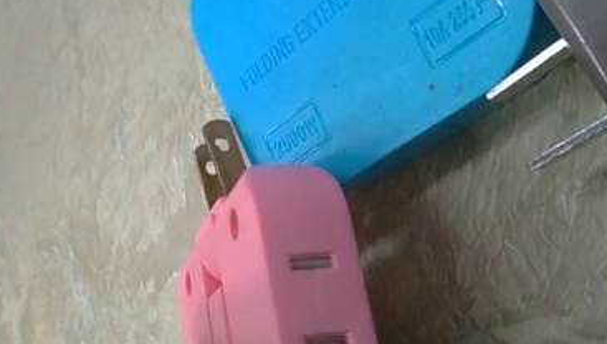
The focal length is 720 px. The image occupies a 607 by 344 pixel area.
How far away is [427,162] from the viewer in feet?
0.46

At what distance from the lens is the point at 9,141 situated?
0.776 ft

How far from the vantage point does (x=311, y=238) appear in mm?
114

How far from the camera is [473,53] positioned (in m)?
0.11

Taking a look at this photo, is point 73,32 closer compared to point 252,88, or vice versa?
point 252,88

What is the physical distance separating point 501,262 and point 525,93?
0.03m

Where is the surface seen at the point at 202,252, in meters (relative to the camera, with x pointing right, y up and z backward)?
(-0.019, -0.015, -0.134)

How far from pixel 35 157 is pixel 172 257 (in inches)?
2.74

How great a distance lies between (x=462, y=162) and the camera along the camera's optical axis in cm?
13.4

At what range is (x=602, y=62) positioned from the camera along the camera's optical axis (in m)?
0.09

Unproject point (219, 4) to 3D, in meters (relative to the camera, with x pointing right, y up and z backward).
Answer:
(-0.017, 0.033, -0.146)

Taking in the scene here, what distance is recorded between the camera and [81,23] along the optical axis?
204 mm

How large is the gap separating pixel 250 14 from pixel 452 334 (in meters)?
0.07

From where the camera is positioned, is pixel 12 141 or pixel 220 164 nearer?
pixel 220 164

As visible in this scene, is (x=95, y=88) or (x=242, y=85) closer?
(x=242, y=85)

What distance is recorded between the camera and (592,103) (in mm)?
119

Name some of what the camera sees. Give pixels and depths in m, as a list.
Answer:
- pink plug [275, 316]: 0.108 m
- blue adapter [374, 2]: 0.123 m
